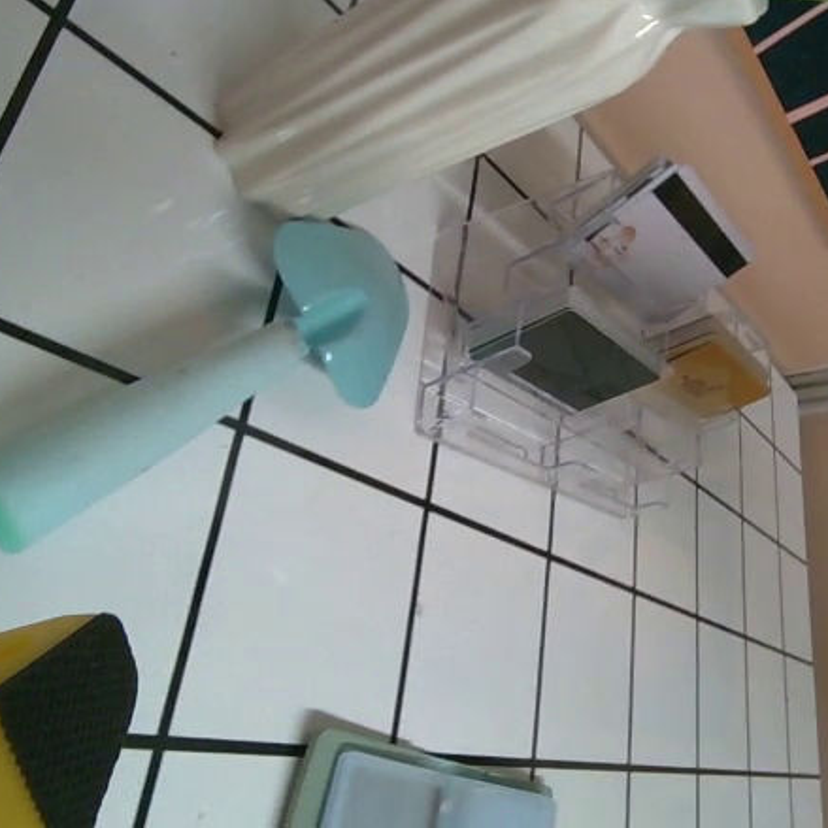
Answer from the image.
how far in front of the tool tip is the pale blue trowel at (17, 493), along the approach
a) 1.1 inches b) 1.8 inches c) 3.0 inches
c
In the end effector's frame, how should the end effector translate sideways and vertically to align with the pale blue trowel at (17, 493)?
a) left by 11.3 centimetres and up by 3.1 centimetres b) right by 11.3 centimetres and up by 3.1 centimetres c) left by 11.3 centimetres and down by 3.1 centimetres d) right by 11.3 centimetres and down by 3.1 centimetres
c
